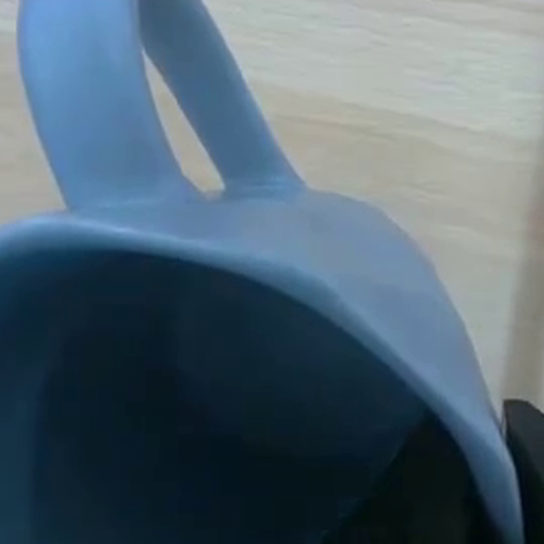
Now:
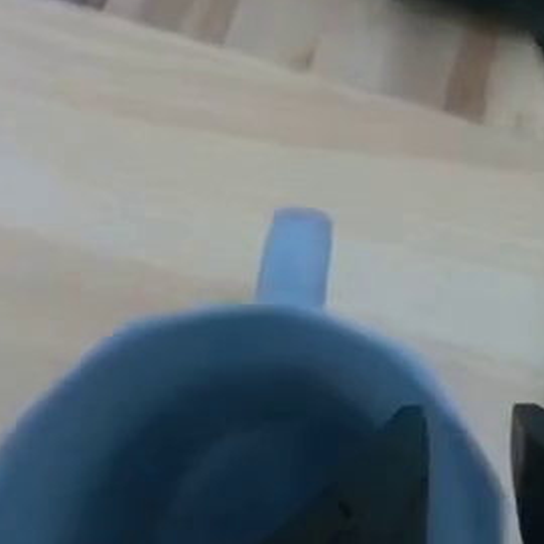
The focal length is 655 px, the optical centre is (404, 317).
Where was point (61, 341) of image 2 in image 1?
out of view
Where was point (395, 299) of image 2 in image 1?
[349, 68]
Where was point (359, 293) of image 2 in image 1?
[306, 63]
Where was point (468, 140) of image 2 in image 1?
out of view
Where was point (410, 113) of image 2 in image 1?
out of view
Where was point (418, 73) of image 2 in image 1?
out of view
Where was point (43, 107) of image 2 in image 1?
out of view
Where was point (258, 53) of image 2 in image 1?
out of view
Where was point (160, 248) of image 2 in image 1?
hidden
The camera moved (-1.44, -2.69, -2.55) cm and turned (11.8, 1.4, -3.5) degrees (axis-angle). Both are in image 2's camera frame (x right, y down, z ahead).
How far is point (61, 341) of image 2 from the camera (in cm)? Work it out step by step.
Same point in image 1: out of view, so can't triangulate
Depth by eye ≈ 20.5 cm
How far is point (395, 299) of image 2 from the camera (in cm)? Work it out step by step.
Same point in image 1: (349, 68)
Lens distortion: small
With the camera's turn undone = (349, 68) rotated by (-11.8, -1.4, 3.5) degrees = (347, 210)
Disparity in y = 210 - 299 = -89 px
Pixels from centre = 210 - 317 = -107 px
Depth = (focal length · move down - pixels from centre · move ahead) / disparity = (655 · (-2.69) - (-107) · (-2.55)) / (-89) = (-1761.95 - 272.85) / (-89) = -2034.8 / (-89) = 22.9 cm
